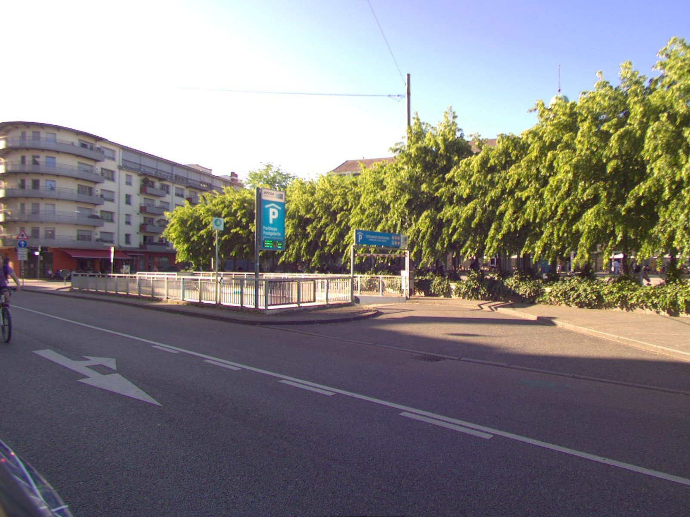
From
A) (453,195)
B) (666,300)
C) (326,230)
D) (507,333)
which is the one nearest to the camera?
(507,333)

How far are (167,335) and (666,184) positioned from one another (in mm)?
12940

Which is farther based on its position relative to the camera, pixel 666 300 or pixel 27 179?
pixel 27 179

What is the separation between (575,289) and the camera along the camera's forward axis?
14.2m

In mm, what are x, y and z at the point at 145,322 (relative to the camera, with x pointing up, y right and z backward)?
(-1787, -5738, -12715)

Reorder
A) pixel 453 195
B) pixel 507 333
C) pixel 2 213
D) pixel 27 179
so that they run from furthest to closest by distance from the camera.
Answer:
pixel 2 213, pixel 27 179, pixel 453 195, pixel 507 333

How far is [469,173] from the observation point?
1734 cm

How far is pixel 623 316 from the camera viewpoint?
11836 mm

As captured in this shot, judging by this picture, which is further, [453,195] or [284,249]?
[453,195]

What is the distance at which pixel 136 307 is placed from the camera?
17515 mm

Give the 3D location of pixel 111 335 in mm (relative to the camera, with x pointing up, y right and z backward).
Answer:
(-1697, -5275, -10019)

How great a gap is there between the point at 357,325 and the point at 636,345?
6.44 meters

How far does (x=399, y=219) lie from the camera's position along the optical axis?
69.1ft

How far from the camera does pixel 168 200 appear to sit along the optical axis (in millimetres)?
71640

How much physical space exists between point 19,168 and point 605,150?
6070 centimetres

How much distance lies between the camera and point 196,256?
1418 inches

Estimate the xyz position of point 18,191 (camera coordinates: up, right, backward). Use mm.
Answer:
(7558, -37819, -51961)

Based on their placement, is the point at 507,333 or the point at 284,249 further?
the point at 284,249

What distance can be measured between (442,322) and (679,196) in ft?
22.6

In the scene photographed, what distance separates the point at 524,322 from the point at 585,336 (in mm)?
2292

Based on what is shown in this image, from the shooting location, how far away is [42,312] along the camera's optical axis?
1560 cm

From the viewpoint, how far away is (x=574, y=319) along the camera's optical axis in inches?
445

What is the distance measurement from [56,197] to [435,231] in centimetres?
5171
